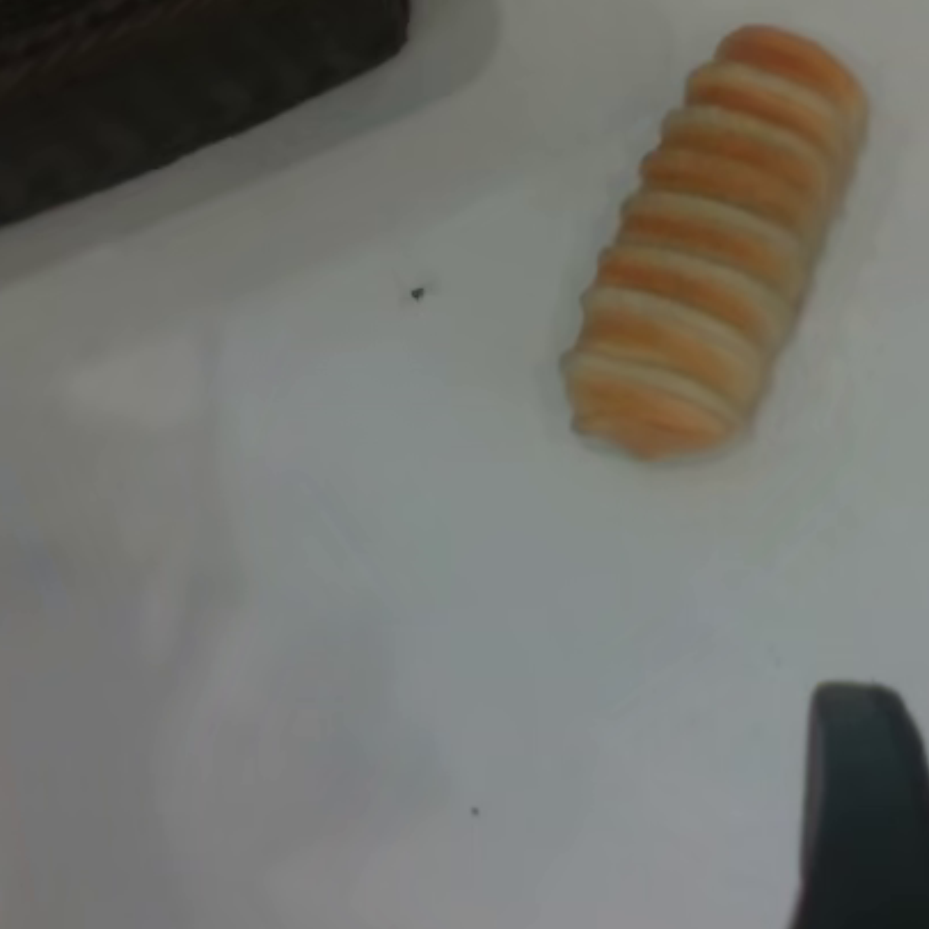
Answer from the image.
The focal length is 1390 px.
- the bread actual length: 14cm
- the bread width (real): 6cm
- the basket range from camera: 43cm
